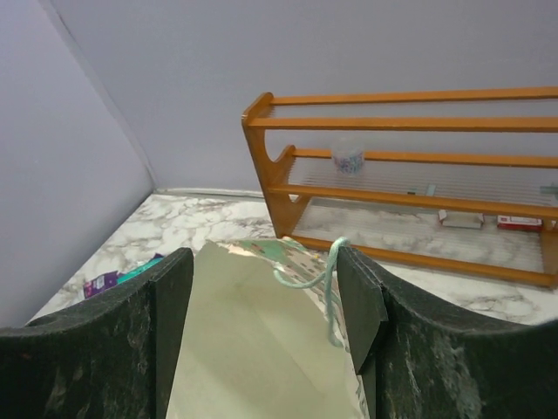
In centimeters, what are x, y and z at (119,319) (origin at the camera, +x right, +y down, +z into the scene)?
(-3.7, 2.5, 7.8)

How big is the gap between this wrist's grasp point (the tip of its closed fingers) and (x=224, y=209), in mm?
765

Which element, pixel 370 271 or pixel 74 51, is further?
pixel 74 51

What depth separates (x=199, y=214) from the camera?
904mm

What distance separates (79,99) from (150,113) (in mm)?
168

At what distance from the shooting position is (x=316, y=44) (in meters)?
0.62

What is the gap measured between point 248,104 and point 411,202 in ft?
1.38

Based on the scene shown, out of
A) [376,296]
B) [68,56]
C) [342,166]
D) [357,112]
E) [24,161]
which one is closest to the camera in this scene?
[376,296]

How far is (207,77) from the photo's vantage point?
753 millimetres

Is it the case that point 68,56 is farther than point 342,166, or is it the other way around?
point 68,56

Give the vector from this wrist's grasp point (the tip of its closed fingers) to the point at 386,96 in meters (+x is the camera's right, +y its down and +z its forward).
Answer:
(0.173, -0.198, 0.387)

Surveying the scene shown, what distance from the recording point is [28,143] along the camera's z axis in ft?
2.44

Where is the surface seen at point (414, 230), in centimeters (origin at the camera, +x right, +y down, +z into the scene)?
(27.4, 3.9, 70.1)

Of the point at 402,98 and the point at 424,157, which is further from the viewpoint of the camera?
the point at 424,157

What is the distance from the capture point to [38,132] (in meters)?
0.76

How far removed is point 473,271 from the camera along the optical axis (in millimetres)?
577

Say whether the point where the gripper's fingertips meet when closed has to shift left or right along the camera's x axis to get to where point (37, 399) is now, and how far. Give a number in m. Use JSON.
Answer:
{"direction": "left", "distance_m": 0.033}

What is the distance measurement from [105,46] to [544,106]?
0.89 meters

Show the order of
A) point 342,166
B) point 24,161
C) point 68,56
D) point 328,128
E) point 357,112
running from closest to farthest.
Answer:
point 328,128 < point 357,112 < point 342,166 < point 24,161 < point 68,56

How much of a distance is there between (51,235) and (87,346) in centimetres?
89.4

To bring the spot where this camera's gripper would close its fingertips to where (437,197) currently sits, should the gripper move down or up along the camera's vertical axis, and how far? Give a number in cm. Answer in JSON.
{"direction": "up", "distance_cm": 3.9}

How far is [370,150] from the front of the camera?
2.369 feet

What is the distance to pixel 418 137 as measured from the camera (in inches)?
26.18

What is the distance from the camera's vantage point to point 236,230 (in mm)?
821

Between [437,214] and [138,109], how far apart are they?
2.541 feet

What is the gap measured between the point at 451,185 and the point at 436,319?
0.55 meters

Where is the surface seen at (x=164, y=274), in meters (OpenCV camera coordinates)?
(-0.037, 0.020, 0.109)
